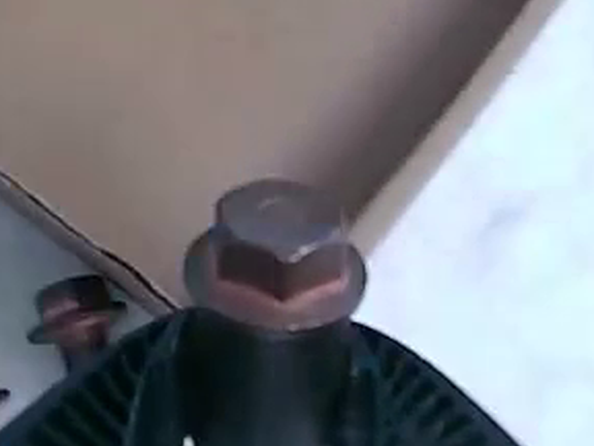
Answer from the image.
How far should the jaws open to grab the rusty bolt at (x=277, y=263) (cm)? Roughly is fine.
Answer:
2 centimetres.
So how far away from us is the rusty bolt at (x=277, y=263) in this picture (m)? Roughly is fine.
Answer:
0.10 metres.
